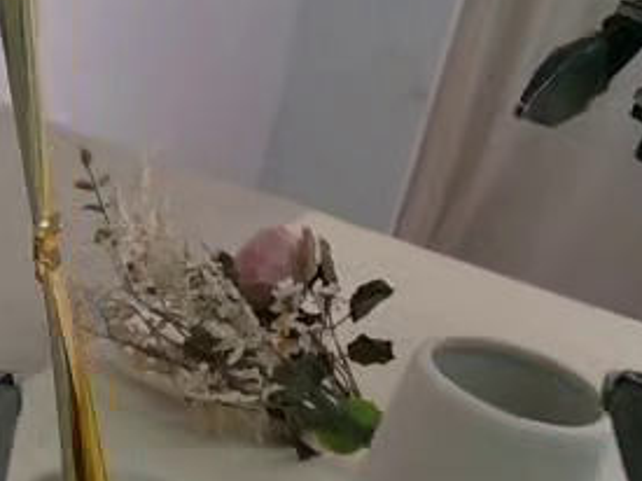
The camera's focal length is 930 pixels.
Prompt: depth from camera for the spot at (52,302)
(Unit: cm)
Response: 14.9 cm.

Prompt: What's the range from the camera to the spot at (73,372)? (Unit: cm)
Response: 15.1 cm.

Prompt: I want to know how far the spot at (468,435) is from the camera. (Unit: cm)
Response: 23.5 cm.

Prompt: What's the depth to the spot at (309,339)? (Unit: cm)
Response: 42.8 cm.

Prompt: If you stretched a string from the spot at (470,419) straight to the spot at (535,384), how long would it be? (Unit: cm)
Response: 4.7 cm.

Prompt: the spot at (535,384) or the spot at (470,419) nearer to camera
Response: The spot at (470,419).

